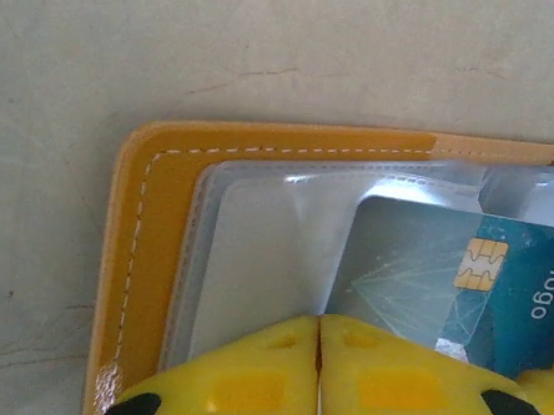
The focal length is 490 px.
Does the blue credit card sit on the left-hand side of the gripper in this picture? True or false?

False.

